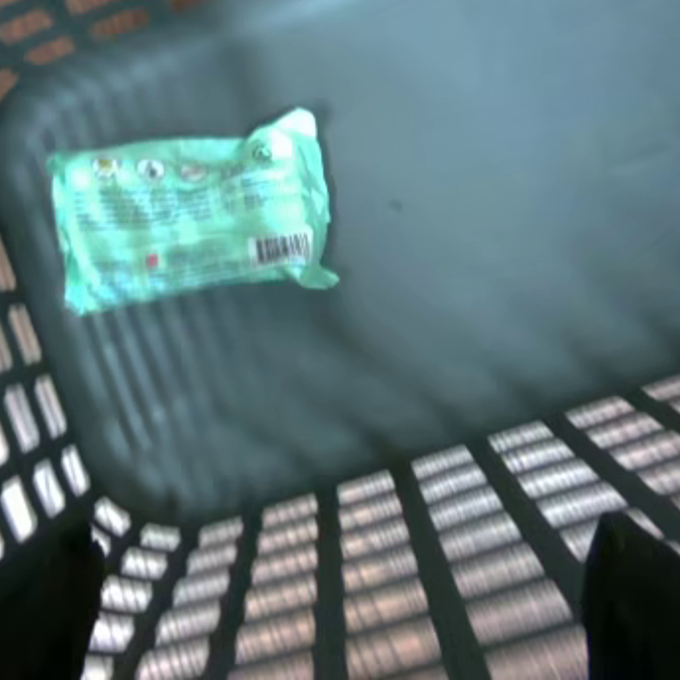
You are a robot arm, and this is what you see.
depth at the green wipes pack - 29 cm
end effector lateral offset to the green wipes pack - left by 6 cm
